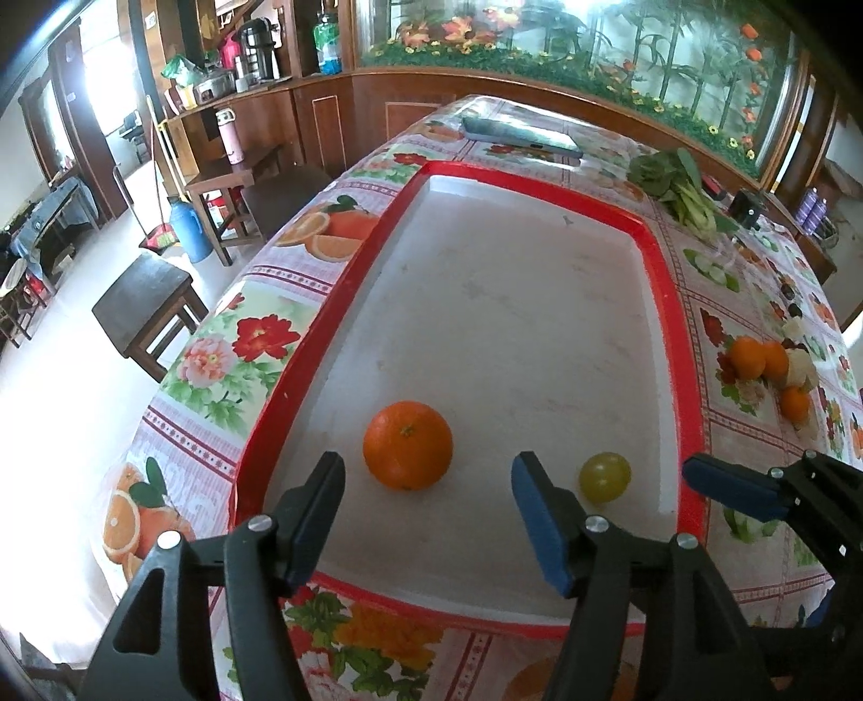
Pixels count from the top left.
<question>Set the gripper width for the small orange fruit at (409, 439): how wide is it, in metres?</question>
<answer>0.035</answer>
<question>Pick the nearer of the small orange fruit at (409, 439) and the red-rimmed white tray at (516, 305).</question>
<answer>small orange fruit</answer>
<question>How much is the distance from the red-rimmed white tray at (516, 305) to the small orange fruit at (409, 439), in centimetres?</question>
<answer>11.8</answer>
